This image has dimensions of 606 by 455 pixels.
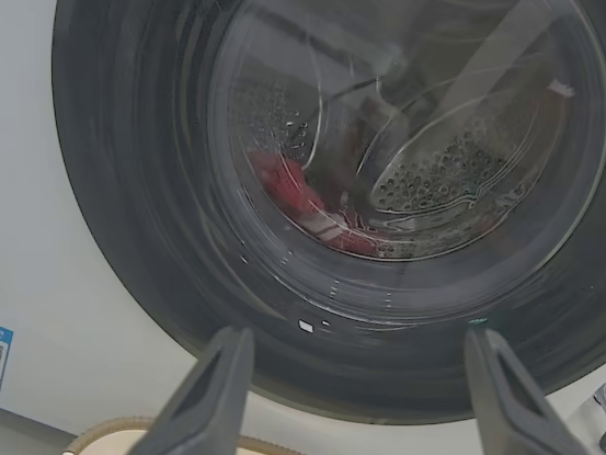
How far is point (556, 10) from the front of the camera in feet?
1.10

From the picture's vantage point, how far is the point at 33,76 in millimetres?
367

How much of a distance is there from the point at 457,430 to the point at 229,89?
35.4cm

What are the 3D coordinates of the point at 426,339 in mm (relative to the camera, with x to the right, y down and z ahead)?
(97, 88, 410)

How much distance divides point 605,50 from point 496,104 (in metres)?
0.08

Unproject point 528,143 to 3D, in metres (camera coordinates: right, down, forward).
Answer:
(0.171, -0.063, 0.393)

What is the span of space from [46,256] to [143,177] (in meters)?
0.12

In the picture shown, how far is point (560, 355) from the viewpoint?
1.252 ft

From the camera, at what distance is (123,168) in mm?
373

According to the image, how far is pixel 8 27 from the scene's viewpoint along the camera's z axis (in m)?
0.35

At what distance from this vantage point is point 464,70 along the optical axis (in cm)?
38.4

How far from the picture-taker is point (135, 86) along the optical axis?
0.35 m

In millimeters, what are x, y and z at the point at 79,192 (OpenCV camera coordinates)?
(-147, -22, 380)

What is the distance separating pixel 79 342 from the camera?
469 mm

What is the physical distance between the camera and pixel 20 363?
19.17 inches

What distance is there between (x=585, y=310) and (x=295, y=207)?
24.1 centimetres

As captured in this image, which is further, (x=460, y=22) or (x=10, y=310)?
(x=10, y=310)

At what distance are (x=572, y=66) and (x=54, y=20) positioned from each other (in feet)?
1.08

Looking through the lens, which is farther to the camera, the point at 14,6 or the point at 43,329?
the point at 43,329

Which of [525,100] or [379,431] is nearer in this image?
[525,100]

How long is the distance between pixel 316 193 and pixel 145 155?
0.467 feet
